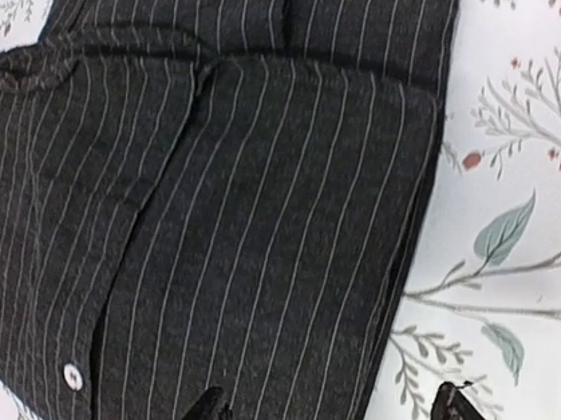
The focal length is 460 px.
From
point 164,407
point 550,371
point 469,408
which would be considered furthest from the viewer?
point 164,407

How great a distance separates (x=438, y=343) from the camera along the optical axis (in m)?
0.165

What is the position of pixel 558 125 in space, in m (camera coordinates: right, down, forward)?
(0.108, -0.032, 0.152)

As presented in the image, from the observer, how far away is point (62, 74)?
201mm

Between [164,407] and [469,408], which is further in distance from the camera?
[164,407]

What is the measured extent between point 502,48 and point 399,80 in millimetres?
48

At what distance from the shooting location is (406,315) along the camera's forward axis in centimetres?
17.0

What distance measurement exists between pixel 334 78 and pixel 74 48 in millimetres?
130

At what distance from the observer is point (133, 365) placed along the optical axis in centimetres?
17.6

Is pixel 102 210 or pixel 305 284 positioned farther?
pixel 102 210

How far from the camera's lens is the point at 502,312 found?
15.6cm

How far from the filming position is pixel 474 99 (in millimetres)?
165

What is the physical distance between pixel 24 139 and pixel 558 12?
0.263 meters

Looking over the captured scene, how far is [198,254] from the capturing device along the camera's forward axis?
0.569 ft

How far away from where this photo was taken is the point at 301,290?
16.3 centimetres

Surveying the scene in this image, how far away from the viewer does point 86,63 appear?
0.198m

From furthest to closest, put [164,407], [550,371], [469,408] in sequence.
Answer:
[164,407]
[550,371]
[469,408]

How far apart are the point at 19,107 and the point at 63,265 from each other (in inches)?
3.65

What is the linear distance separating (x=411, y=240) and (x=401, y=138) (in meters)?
0.040

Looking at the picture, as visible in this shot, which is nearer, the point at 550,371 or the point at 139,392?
the point at 550,371

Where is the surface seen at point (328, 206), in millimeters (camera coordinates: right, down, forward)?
(17, -1, 165)

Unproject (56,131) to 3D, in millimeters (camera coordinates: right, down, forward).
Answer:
(-109, -36, 202)

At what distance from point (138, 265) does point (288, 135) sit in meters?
0.078
